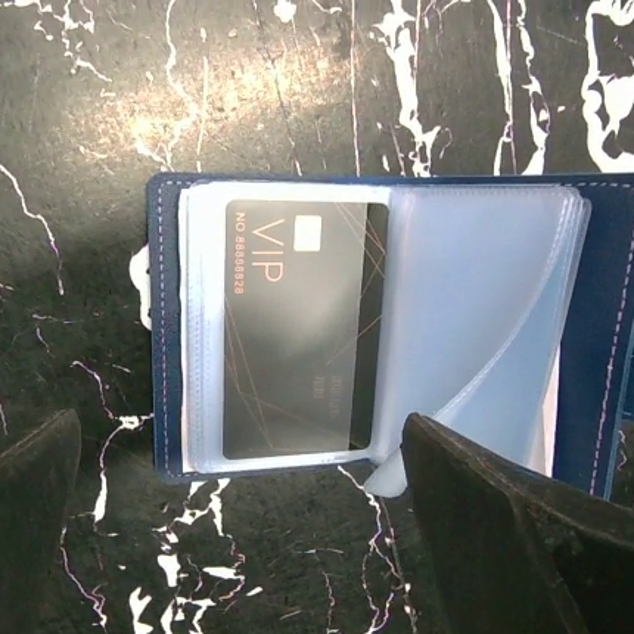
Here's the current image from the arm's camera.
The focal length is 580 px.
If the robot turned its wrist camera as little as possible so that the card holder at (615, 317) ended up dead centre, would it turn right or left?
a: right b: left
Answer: a
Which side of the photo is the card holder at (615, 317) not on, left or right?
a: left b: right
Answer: a
